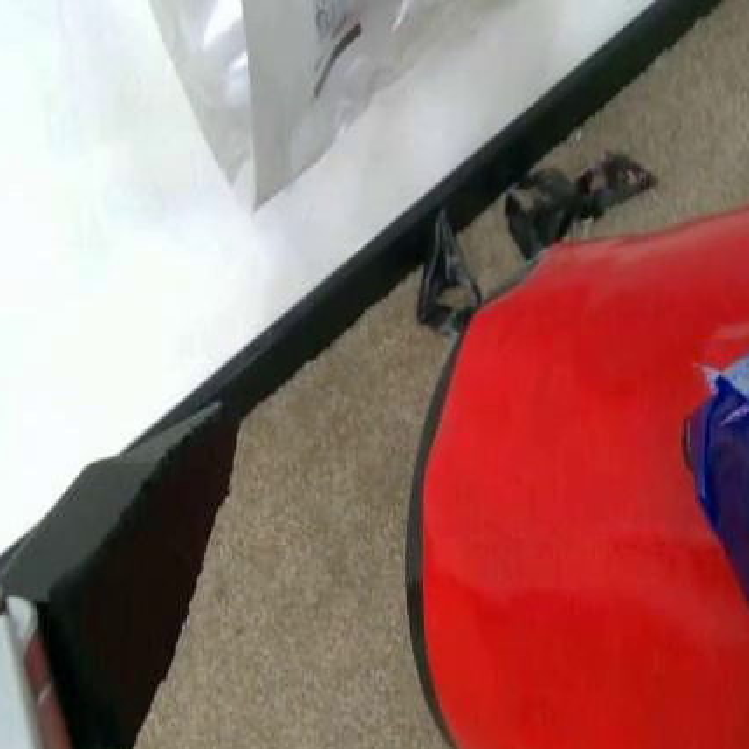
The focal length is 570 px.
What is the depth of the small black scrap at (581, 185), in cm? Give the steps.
True span ≈ 11.8 cm
Opposite edges: (510, 228), (629, 157)
Span in pixels = sqrt((629 - 510)^2 + (228 - 157)^2) = 139 px
Distance from the camera = focal length * true span / span in pixels = 570 * 11.8 / 139 = 48.4 cm
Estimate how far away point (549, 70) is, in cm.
45.3
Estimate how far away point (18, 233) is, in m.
0.27
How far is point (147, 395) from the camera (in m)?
0.38
